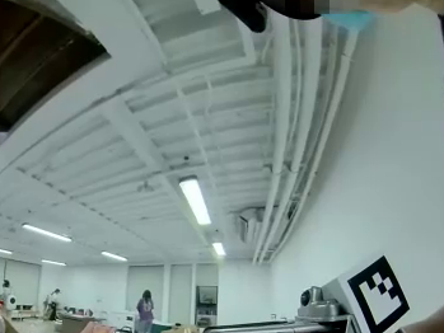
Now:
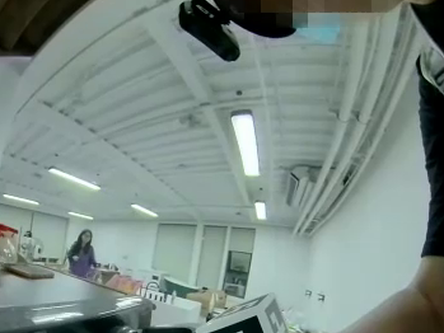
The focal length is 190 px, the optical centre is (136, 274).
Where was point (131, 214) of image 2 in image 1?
[102, 259]
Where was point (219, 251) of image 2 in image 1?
[187, 286]
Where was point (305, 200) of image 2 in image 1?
[257, 235]
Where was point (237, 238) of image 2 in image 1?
[202, 273]
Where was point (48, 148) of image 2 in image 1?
[22, 205]
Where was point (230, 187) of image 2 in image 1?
[190, 231]
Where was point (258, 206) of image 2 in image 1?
[216, 245]
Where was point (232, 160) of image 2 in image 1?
[186, 213]
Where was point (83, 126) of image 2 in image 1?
[53, 188]
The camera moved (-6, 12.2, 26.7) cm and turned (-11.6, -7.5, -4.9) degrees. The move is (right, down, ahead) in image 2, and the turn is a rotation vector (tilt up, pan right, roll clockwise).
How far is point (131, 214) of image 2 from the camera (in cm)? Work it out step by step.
In image 1: (102, 259)
Lens distortion: small
Corrected for the turn = (102, 259) rotated by (11.6, 7.5, 4.9) degrees = (130, 218)
Parallax in y = 218 − 214 = 4 px, too small to triangulate
Depth by eye ≈ 544.3 cm
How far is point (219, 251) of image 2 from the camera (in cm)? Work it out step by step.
In image 1: (187, 286)
Lens distortion: small
Corrected for the turn = (187, 286) rotated by (11.6, 7.5, 4.9) degrees = (216, 253)
Parallax in x = 216 − 219 = -3 px, too small to triangulate
Depth by eye ≈ 479.1 cm
